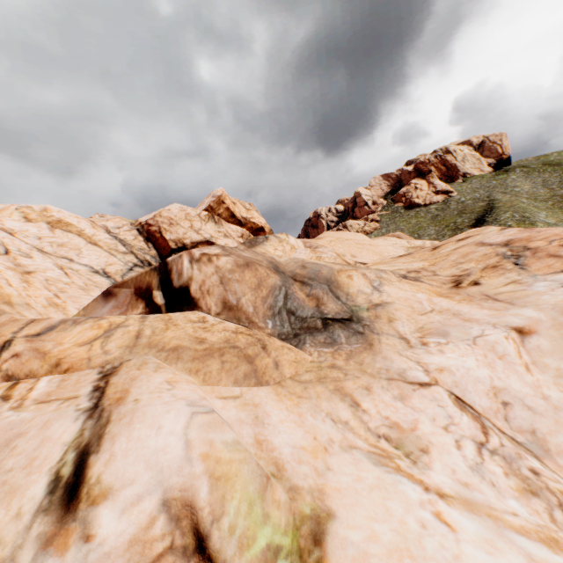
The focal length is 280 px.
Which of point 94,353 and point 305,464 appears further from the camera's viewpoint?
point 94,353

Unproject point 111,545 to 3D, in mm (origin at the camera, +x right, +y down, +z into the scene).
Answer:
(-1909, 2964, 3156)

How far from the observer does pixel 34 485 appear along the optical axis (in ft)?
11.4

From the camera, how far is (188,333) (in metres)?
7.93

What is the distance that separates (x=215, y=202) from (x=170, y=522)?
24.6 metres

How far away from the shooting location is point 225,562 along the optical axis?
341 cm

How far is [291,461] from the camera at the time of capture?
5.03 m

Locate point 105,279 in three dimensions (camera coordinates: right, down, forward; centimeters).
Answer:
(-1003, -13, 1602)

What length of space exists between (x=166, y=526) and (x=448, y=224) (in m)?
71.2

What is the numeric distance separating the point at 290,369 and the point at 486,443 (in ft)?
14.8

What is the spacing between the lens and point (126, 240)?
2016 cm

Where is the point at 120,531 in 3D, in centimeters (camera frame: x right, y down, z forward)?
(-186, 290, 326)

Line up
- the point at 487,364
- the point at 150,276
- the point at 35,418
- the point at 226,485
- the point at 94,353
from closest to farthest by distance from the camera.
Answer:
the point at 226,485 → the point at 35,418 → the point at 94,353 → the point at 487,364 → the point at 150,276

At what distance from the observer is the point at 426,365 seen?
25.6 feet

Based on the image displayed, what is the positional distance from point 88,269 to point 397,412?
16668 mm

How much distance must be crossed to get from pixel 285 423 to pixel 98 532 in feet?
11.7

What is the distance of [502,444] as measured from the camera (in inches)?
216

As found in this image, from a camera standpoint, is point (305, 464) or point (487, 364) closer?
point (305, 464)

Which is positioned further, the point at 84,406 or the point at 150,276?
the point at 150,276

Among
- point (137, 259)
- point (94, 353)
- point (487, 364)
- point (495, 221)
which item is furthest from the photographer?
point (495, 221)

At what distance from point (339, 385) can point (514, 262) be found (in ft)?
33.7

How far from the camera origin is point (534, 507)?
4.49m

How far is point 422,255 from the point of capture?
17.9 m
